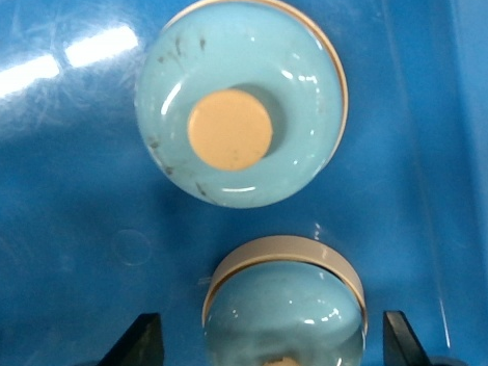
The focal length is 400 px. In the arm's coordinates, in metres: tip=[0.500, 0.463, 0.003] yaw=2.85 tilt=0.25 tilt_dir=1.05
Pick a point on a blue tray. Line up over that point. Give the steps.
Blue tray: pixel (82, 240)
Going straight down, the gripper lands at: (271, 321)
Error right in the image: about -0.073 m
Error up in the image: about 0.035 m
Image right, in the arm's axes = (cos(yaw), sin(yaw)) = (cos(2.85), sin(2.85)) = (-0.958, 0.287)
Image up, in the arm's axes = (-sin(yaw), cos(yaw)) = (-0.287, -0.958)
Move = error right * image right + error up * image up = -0.073 * (-0.958, 0.287) + 0.035 * (-0.287, -0.958) = (0.060, -0.054) m
Target = tip + move = (0.500, 0.463) + (0.060, -0.054) = (0.560, 0.409) m
Length of the move = sqrt(0.060^2 + (-0.054)^2) = 0.081 m
Lined up before moving (within 0.02 m)? 0.081 >= 0.02, so no
